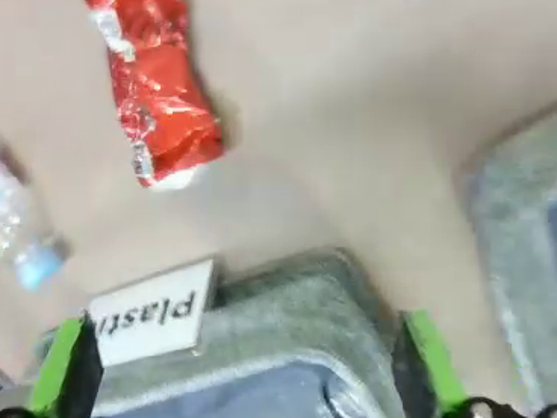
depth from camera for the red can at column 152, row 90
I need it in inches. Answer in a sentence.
It's roughly 11.4 inches from the lens.
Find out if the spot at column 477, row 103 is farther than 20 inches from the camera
no
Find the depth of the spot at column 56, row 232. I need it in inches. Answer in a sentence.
The camera is 15.2 inches from the spot at column 56, row 232.
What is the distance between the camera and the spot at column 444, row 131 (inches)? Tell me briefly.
Depth: 12.0 inches.
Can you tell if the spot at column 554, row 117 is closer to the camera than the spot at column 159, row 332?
yes
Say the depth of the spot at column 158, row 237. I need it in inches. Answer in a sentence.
It's about 14.5 inches away.
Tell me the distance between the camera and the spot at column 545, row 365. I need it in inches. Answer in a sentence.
That's 12.8 inches.
